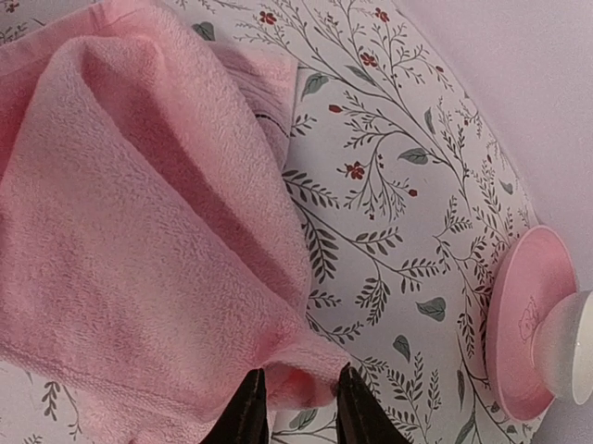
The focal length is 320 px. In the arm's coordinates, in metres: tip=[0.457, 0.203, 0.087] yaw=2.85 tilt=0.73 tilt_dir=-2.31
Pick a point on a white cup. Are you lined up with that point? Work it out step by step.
White cup: at (562, 338)
Spot straight below the gripper: (251, 342)
Offset right in the image ≈ 0.261 m
Offset up in the image ≈ -0.037 m
Image right, in the arm's axes = (cos(yaw), sin(yaw)) = (cos(2.85), sin(2.85)) = (-0.958, 0.287)
Image up, in the arm's axes = (-sin(yaw), cos(yaw)) = (-0.287, -0.958)
Move = offset right × image right + offset up × image up = 0.261 × (-0.958, 0.287) + (-0.037) × (-0.287, -0.958) = (-0.239, 0.110) m
Goal = tip + move = (0.457, 0.203) + (-0.239, 0.110) = (0.218, 0.313) m
Distance to move = √((-0.239)² + 0.110²) = 0.263 m
Lined up (within 0.02 m)? 0.263 ≥ 0.02, so no
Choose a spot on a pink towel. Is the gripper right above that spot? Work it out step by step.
Pink towel: at (155, 264)
Spot straight below the gripper: (251, 342)
Offset right in the image ≈ -0.048 m
Offset up in the image ≈ 0.040 m
Image right, in the arm's axes = (cos(yaw), sin(yaw)) = (cos(2.85), sin(2.85)) = (-0.958, 0.287)
Image up, in the arm's axes = (-sin(yaw), cos(yaw)) = (-0.287, -0.958)
Move = offset right × image right + offset up × image up = -0.048 × (-0.958, 0.287) + 0.040 × (-0.287, -0.958) = (0.035, -0.052) m
Goal = tip + move = (0.457, 0.203) + (0.035, -0.052) = (0.492, 0.151) m
Distance to move = √(0.035² + (-0.052)²) = 0.063 m
Lined up (within 0.02 m)? 0.063 ≥ 0.02, so no
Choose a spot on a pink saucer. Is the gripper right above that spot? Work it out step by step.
Pink saucer: at (536, 277)
Spot straight below the gripper: (251, 342)
Offset right in the image ≈ 0.295 m
Offset up in the image ≈ 0.020 m
Image right, in the arm's axes = (cos(yaw), sin(yaw)) = (cos(2.85), sin(2.85)) = (-0.958, 0.287)
Image up, in the arm's axes = (-sin(yaw), cos(yaw)) = (-0.287, -0.958)
Move = offset right × image right + offset up × image up = 0.295 × (-0.958, 0.287) + 0.020 × (-0.287, -0.958) = (-0.288, 0.066) m
Goal = tip + move = (0.457, 0.203) + (-0.288, 0.066) = (0.169, 0.269) m
Distance to move = √((-0.288)² + 0.066²) = 0.295 m
Lined up (within 0.02 m)? 0.295 ≥ 0.02, so no
